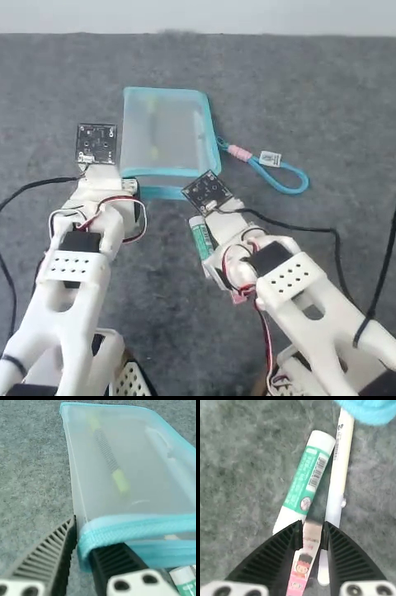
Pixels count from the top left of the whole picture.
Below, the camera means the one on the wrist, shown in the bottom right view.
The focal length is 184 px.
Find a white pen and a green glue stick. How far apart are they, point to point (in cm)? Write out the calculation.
White pen: at (341, 465), depth ≈ 14.0 cm
Green glue stick: at (306, 479), depth ≈ 13.4 cm
Difference across the image ≈ 2.8 cm
Depth difference = 14.0 - 13.4 = 0.6 cm
Distance = √(difference across the image² + depth difference²) = √(2.8² + 0.6²) = 2.9 cm
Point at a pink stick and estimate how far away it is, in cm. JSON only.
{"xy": [301, 563], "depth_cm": 13.8}
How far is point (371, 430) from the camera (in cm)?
14.8
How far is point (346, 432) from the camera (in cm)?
14.1
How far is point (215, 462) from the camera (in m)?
0.15
